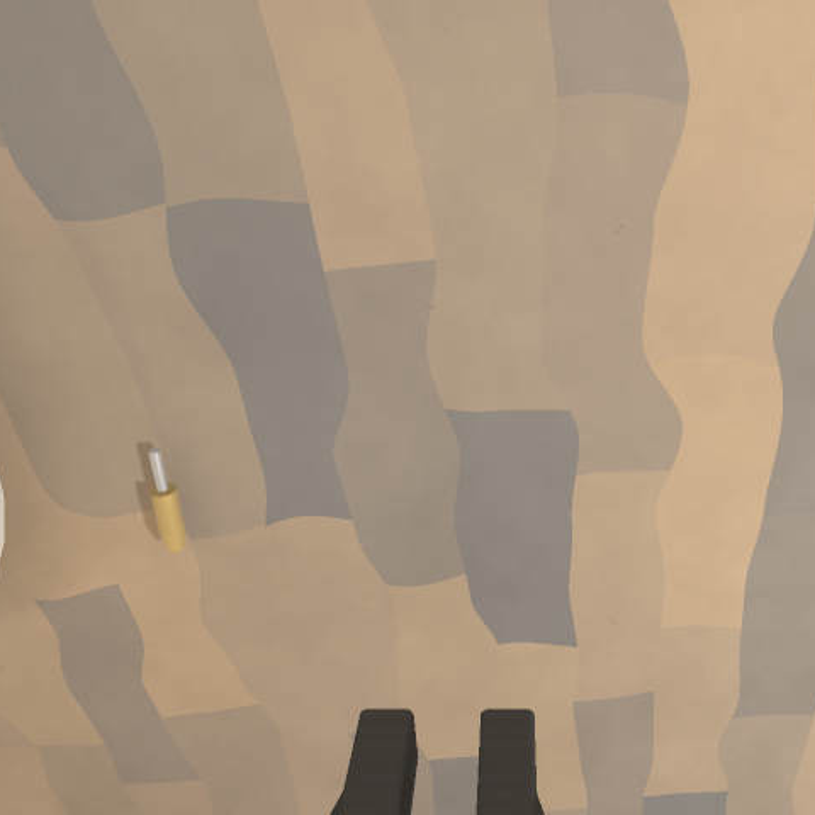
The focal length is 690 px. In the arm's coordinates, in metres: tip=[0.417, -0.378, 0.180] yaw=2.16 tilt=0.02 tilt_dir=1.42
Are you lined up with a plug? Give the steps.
Plug: pixel (167, 506)
Going straight down, the gripper lands at: (475, 342)
Gap right in the image ≈ -0.118 m
Gap up in the image ≈ -0.064 m
Image right, in the arm's axes = (cos(yaw), sin(yaw)) = (cos(2.16), sin(2.16)) = (-0.556, 0.831)
Image up, in the arm's axes = (-sin(yaw), cos(yaw)) = (-0.831, -0.556)
Move = gap right · image right + gap up · image up = -0.118 · (-0.556, 0.831) + (-0.064) · (-0.831, -0.556) = (0.119, -0.062) m
Target = tip + move = (0.417, -0.378) + (0.119, -0.062) = (0.536, -0.440) m
Distance to move = √(0.119² + (-0.062)²) = 0.134 m
Lined up (within 0.02 m)? 0.134 ≥ 0.02, so no
